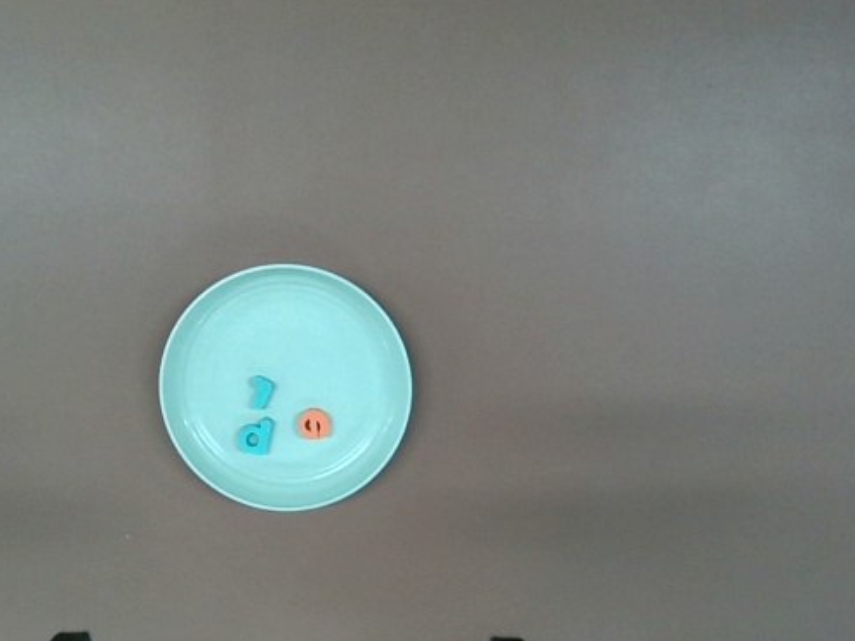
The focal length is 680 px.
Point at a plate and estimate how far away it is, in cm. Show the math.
Position in the image: (285, 369)
Endpoints: (160, 387), (410, 387)
Span in pixels = 410 - 160 = 250 px
Actual span ~ 19.7 cm
Depth = focal length * actual span / span in pixels = 680 * 19.7 / 250 = 53.6 cm
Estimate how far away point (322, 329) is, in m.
0.54
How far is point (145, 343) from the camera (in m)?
0.55
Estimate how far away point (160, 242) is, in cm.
52.7
